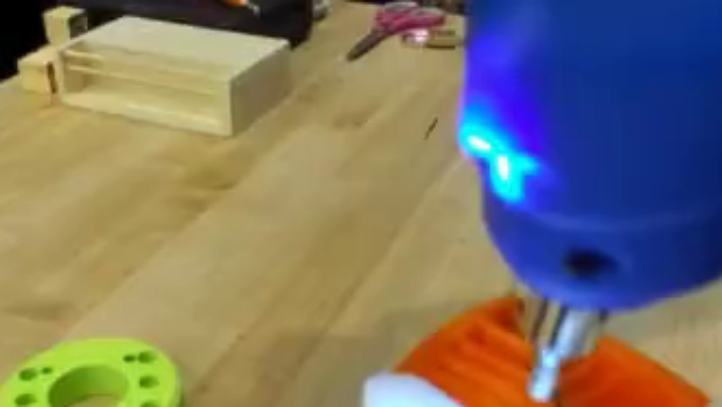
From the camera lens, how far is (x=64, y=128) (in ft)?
2.272

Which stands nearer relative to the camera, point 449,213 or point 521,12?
point 521,12

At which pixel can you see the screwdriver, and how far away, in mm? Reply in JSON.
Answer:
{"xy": [661, 57], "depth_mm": 81}

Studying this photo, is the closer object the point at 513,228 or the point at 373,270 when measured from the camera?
the point at 513,228

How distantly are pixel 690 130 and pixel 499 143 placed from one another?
0.066ft

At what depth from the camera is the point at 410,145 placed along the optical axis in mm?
676

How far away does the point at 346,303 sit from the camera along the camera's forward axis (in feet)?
1.568

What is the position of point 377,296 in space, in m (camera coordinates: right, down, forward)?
(0.010, 0.057, 0.486)

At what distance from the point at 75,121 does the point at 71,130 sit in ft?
0.056

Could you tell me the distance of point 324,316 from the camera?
1.529ft

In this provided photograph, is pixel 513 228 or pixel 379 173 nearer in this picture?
pixel 513 228

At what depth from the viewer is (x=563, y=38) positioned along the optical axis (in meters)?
0.084

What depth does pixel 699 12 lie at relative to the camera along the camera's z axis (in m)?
0.078

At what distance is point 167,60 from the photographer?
704 millimetres

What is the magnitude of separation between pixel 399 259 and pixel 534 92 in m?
0.439

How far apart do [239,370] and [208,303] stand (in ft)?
0.217

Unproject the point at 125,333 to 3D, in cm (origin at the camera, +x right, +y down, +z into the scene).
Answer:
(-13.4, 7.4, 44.5)

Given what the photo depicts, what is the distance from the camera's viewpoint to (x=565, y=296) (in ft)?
0.344
